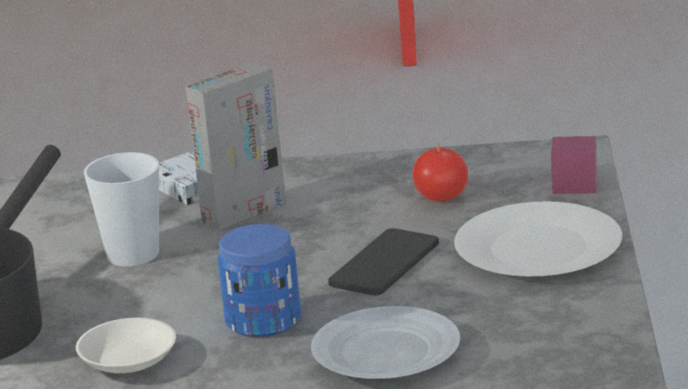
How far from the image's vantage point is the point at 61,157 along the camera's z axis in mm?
5259

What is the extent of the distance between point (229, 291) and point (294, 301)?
0.243 feet

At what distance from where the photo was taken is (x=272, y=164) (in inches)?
113.09

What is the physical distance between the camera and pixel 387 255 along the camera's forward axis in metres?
2.734

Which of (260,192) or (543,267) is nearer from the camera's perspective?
(543,267)

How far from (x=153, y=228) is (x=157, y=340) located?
0.226 meters

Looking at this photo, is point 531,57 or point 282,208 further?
point 531,57

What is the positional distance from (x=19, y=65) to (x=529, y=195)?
3.128 metres

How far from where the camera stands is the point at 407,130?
5.238m

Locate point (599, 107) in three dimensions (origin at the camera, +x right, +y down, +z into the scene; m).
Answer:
(0.579, -0.197, 5.271)

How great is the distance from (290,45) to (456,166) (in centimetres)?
296.1

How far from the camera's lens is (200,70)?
5675 mm

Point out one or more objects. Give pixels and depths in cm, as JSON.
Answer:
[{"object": "plate", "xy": [385, 342], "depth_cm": 255.2}, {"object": "jar", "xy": [259, 280], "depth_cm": 255.9}]

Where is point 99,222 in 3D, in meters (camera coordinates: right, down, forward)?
(-0.291, 0.033, 2.770)

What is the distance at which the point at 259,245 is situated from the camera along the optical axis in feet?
8.432

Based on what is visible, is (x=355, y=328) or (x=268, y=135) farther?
(x=268, y=135)

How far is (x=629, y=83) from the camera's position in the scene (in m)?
5.385

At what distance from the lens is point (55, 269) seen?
9.155 ft
